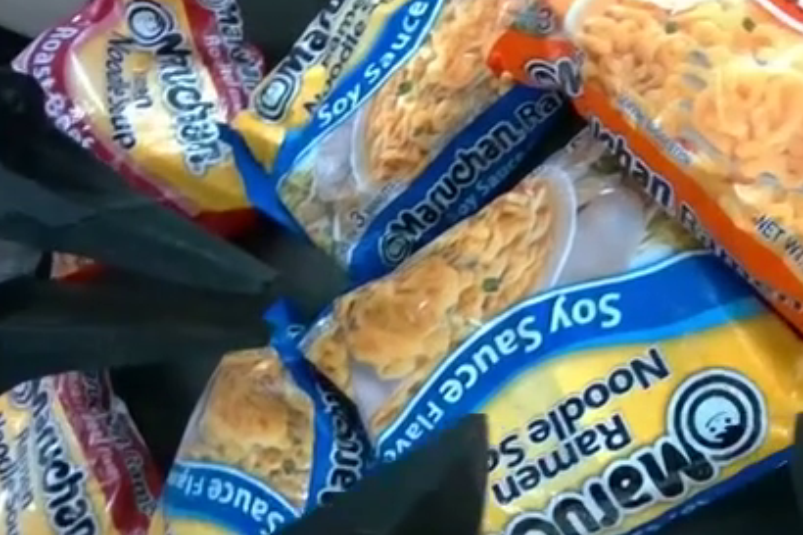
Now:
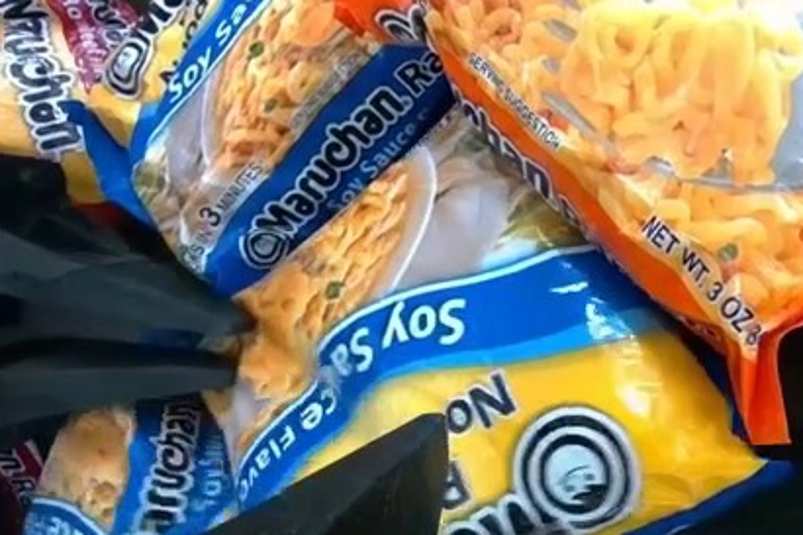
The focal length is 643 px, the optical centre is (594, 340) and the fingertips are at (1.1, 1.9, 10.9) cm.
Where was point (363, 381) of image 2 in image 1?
[528, 359]
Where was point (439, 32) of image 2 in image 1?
[592, 78]
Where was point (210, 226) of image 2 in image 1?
[356, 227]
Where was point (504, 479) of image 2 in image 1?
[660, 425]
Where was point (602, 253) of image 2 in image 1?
[716, 255]
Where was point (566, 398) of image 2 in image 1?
[710, 363]
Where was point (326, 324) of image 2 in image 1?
[487, 312]
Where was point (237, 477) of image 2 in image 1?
[380, 448]
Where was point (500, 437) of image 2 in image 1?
[656, 395]
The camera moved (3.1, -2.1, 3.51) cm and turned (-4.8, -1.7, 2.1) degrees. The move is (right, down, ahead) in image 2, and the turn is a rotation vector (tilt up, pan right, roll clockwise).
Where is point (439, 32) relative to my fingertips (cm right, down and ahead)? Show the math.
Match in image 1: (592, 78)
Lens distortion: small
With the camera's turn undone = (592, 78) rotated by (4.8, 1.7, -2.1) degrees = (600, 13)
Shift in x = 600 - 439 = 161 px
Pixels from centre = 600 - 594 = 6 px
Depth = (focal length * move right - pixels from centre * move ahead) / shift = (643 * 3.1 - 6 * 3.51) / 161 = (1993.3 - 21.06) / 161 = 1972.24 / 161 = 12.2 cm
Right of the camera = (x - centre x) * depth / focal length = (439 - 594) * 12.2 / 643 = -2.9 cm
Down from the camera = (y - centre y) * depth / focal length = (32 - 340) * 12.2 / 643 = -5.8 cm
From the fingertips = (right, down, depth) - fingertips = (-2.9, -5.8, 12.2) - (1.1, 1.9, 10.9) = (-4.0, -7.7, 1.3) cm
Is that point where the fingertips would close? no
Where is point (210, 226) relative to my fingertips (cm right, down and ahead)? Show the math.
Match in image 1: (356, 227)
Lens distortion: small
With the camera's turn undone = (356, 227) rotated by (4.8, 1.7, -2.1) degrees = (368, 181)
Shift in x = 368 - 210 = 158 px
Pixels from centre = 368 - 594 = -226 px
Depth = (focal length * move right - pixels from centre * move ahead) / shift = (643 * 3.1 - (-226) * 3.51) / 158 = (1993.3 - (-793.26)) / 158 = 2786.56 / 158 = 17.6 cm
Right of the camera = (x - centre x) * depth / focal length = (210 - 594) * 17.6 / 643 = -10.5 cm
Down from the camera = (y - centre y) * depth / focal length = (226 - 340) * 17.6 / 643 = -3.1 cm
From the fingertips = (right, down, depth) - fingertips = (-10.5, -3.1, 17.6) - (1.1, 1.9, 10.9) = (-11.6, -5.0, 6.7) cm
Is that point where the fingertips would close? no
